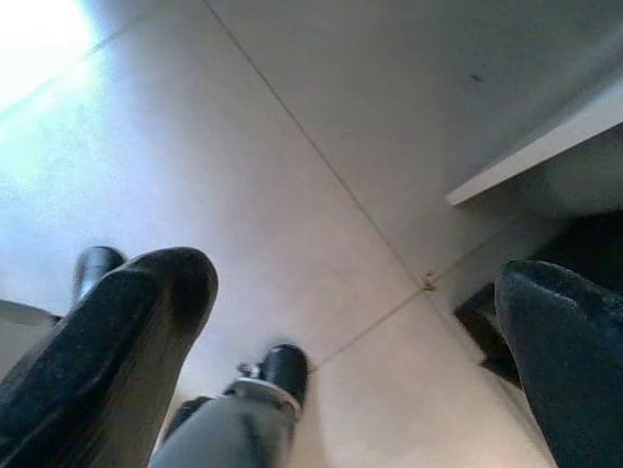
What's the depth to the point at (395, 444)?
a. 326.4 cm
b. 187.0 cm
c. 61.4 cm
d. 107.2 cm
c
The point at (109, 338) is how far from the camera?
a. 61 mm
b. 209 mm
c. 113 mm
a
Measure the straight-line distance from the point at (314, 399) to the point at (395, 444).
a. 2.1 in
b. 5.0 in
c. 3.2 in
b
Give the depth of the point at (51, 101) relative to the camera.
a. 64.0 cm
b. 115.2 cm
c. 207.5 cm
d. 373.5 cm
a
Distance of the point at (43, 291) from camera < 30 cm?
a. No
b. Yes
a
